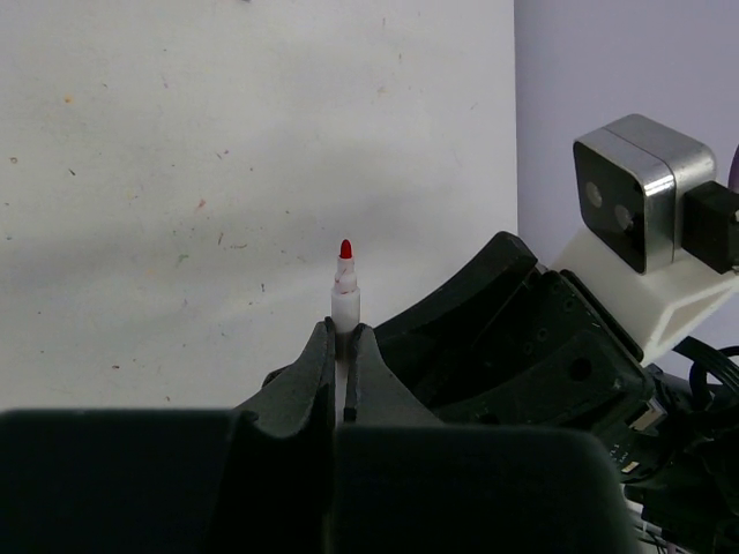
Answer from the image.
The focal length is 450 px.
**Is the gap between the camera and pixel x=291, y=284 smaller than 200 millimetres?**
no

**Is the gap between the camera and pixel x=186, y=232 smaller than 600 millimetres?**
yes

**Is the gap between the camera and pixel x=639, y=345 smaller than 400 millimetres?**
yes

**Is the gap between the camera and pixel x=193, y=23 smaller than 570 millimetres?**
yes

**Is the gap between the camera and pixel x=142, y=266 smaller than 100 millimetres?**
no

